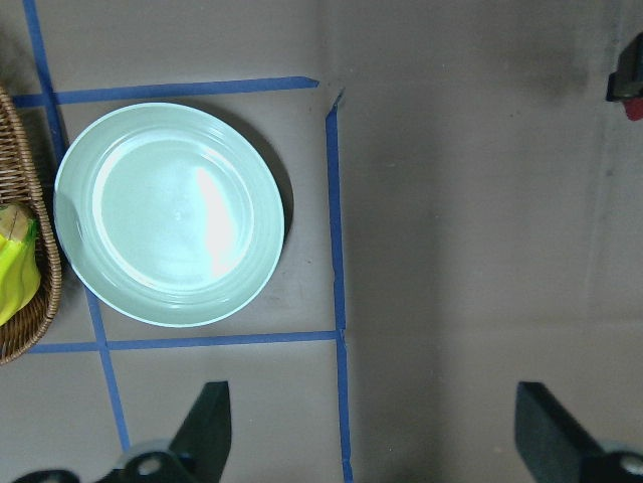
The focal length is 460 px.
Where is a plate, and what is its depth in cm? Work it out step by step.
Position in the image: (168, 210)
Edge pixels: (54, 214), (282, 214)
Size in pixels = 282 − 54 = 228 px
True size ≈ 19.6 cm
Depth = focal length × true size / size in pixels = 460 × 19.6 / 228 = 39.5 cm
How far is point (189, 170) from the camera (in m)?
0.41
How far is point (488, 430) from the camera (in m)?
0.49
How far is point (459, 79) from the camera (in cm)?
38.9
